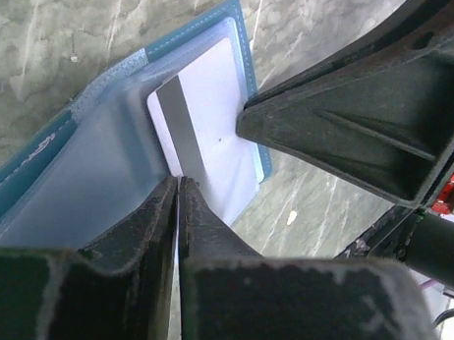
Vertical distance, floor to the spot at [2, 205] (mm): 21
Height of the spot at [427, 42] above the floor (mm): 81
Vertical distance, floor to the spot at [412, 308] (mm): 125
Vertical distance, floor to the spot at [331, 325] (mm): 121
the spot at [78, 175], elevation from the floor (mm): 25
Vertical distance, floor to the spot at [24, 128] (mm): 0
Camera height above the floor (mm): 132
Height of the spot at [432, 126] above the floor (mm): 83
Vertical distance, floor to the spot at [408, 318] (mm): 125
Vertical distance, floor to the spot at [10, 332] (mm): 107
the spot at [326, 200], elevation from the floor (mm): 0
